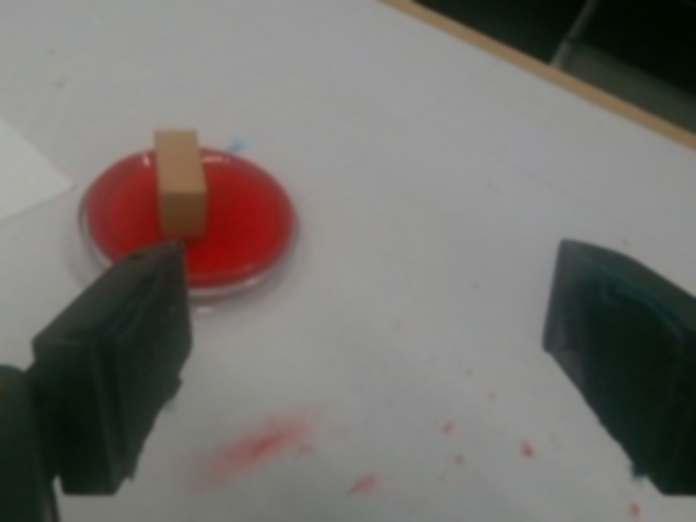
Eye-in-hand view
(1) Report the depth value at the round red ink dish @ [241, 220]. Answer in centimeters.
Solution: 19.7
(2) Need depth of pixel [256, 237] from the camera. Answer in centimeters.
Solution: 19.2
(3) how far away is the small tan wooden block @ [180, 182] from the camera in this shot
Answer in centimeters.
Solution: 16.6
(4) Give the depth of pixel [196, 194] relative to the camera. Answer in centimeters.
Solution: 16.5
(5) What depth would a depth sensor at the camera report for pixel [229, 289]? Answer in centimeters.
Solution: 17.6
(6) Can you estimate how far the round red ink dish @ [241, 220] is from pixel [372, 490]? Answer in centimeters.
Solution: 10.5
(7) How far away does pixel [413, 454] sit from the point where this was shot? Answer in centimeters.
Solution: 16.3
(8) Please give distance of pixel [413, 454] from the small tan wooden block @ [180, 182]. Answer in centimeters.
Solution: 11.4
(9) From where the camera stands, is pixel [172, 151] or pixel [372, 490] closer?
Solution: pixel [372, 490]
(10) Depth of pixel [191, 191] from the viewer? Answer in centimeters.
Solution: 16.4
